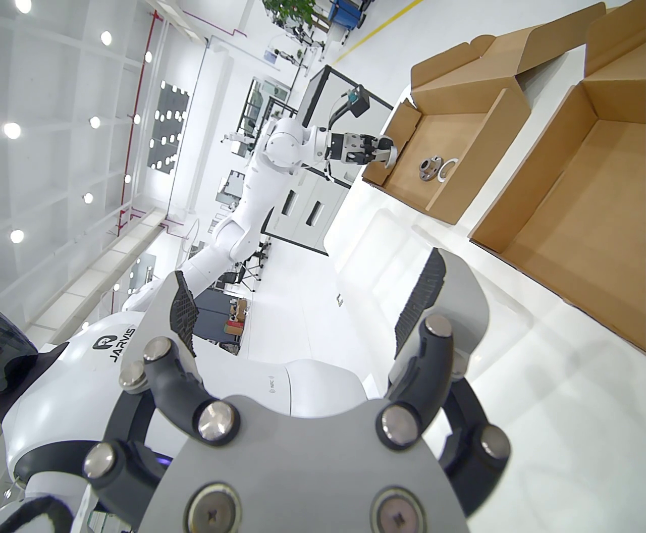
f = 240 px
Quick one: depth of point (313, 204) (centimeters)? about 119.2 centimeters
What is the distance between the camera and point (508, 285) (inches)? about 12.3 inches
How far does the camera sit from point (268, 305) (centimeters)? about 445.0 centimeters
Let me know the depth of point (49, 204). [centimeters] about 356.2 centimeters
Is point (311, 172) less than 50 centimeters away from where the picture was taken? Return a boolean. false
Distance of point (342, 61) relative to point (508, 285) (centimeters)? about 563.4 centimeters
